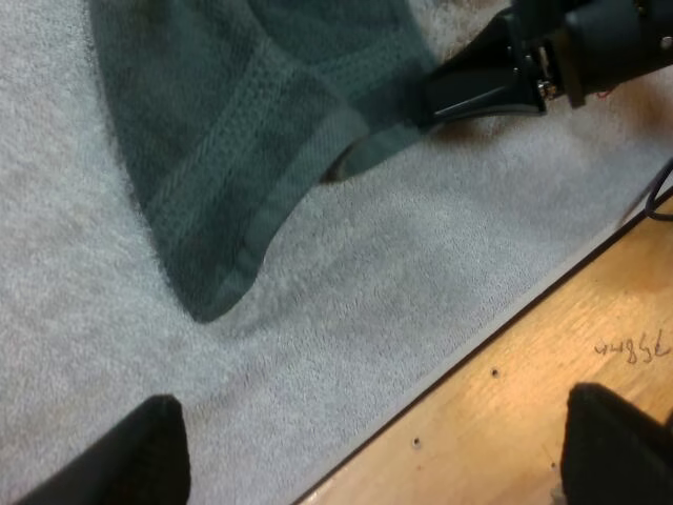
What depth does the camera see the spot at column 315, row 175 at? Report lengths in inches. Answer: Around 14.3 in
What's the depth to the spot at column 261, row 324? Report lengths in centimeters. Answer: Around 34.3 cm
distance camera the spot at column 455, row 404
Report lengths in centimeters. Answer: Around 37.7 cm
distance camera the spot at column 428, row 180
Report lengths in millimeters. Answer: Around 401 mm
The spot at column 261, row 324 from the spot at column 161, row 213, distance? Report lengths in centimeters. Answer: Around 7.8 cm
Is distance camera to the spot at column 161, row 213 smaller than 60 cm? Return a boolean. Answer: True
